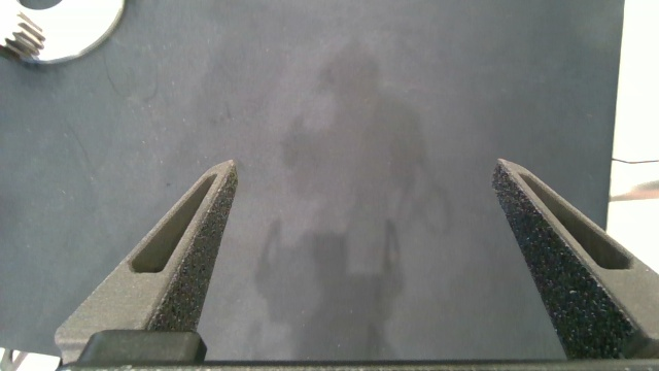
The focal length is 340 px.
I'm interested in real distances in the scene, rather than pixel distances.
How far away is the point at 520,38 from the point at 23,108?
19.13 inches

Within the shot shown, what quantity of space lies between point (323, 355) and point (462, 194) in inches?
7.75

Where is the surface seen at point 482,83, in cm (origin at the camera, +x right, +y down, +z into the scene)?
(15.1, -10.4, 33.8)

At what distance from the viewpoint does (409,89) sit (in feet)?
1.09

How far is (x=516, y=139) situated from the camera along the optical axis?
1.095 feet

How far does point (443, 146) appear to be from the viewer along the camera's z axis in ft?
1.07

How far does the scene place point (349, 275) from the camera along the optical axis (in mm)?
306

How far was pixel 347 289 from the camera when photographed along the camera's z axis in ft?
1.00

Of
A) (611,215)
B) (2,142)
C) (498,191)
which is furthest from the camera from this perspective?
(611,215)

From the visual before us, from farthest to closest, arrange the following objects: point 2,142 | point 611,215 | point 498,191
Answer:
point 611,215
point 2,142
point 498,191

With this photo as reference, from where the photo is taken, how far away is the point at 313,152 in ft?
1.04

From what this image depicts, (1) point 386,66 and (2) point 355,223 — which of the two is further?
(1) point 386,66

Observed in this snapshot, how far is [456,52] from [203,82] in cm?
25.3

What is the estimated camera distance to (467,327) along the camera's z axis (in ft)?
1.01

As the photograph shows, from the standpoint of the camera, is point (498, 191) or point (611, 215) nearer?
point (498, 191)

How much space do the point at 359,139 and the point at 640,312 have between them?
0.874 feet

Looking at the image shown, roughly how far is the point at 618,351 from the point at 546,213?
3.6 cm

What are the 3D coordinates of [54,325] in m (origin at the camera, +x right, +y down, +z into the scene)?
(-0.237, 0.118, 0.281)

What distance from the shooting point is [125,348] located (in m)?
0.06

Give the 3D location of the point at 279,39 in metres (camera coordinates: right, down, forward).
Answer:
(-0.053, -0.143, 0.326)

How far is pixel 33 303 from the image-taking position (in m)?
0.28

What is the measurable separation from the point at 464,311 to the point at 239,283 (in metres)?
0.21

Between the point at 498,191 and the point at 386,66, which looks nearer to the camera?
the point at 498,191
